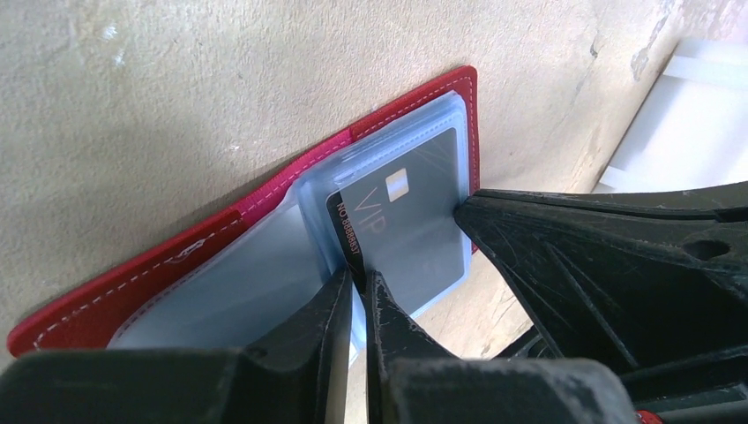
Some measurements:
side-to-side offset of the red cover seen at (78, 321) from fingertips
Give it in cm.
6.7 centimetres to the left.
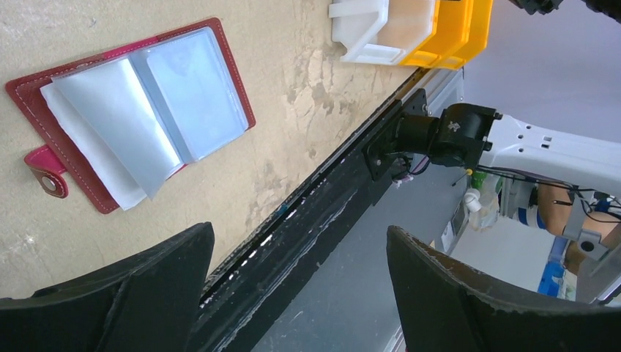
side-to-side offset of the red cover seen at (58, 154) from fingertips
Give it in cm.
16.7 centimetres to the left.
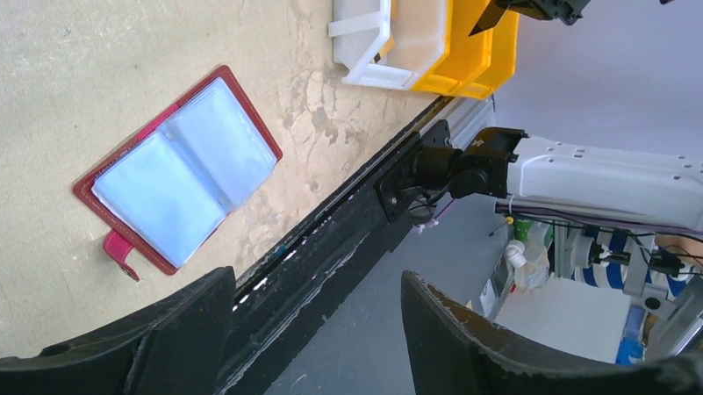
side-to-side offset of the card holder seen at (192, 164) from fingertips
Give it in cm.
11.0 centimetres to the left.
